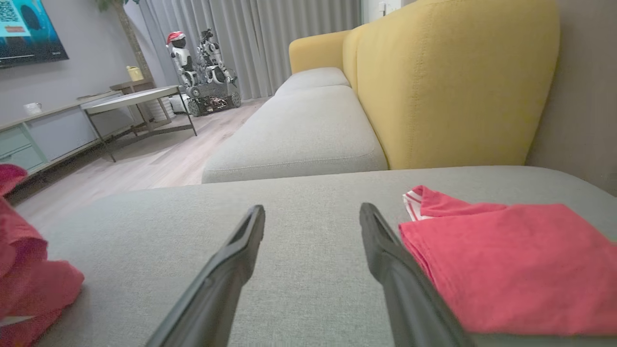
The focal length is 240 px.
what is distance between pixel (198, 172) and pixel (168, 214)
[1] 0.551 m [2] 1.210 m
[2] 1.210 m
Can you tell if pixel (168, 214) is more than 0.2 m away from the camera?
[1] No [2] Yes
[2] Yes
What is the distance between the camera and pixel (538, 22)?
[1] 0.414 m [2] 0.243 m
[1] 0.414 m
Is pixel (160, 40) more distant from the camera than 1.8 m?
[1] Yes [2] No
[1] Yes
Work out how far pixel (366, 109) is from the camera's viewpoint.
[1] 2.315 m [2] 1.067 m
[2] 1.067 m
